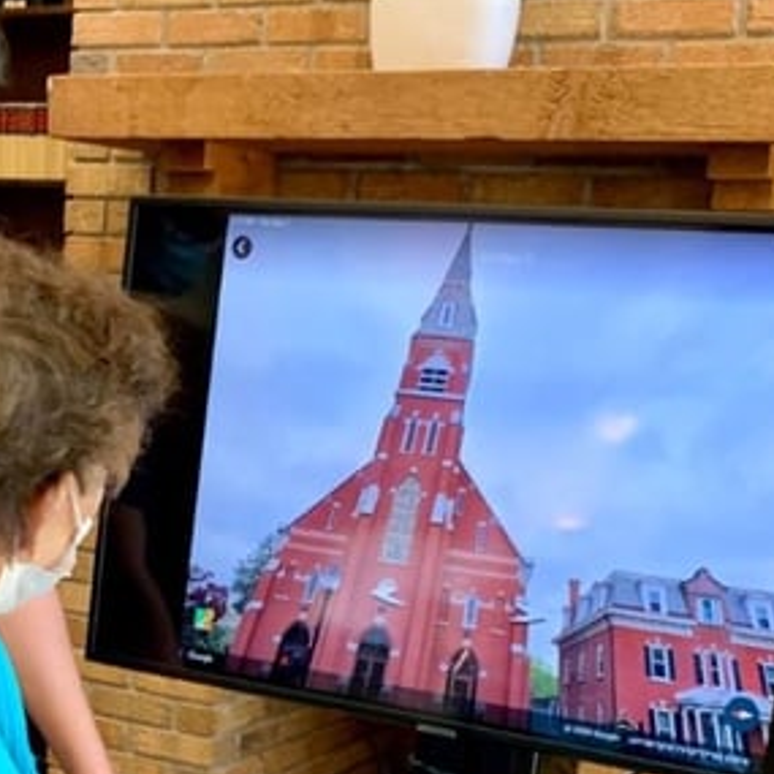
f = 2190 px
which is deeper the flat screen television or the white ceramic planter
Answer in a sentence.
Ranking the flat screen television and the white ceramic planter by depth, the farther comes out as the white ceramic planter.
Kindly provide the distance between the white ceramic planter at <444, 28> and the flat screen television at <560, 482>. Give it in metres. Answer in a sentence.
The real-world distance between the white ceramic planter at <444, 28> and the flat screen television at <560, 482> is approximately 1.28 m.
